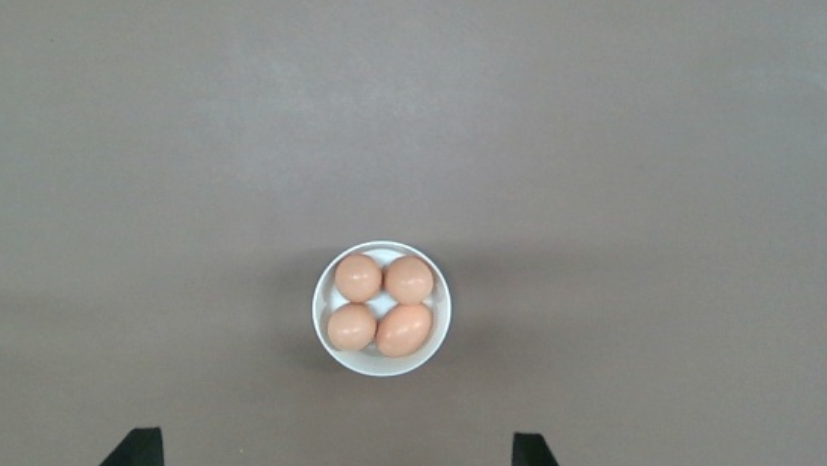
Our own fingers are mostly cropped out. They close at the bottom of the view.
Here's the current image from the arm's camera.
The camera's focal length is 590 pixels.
| the white bowl at (366, 360) distance (gripper tips) | 36.8 cm |
| the light-brown egg at (353, 322) from gripper fingertips | 34.5 cm |
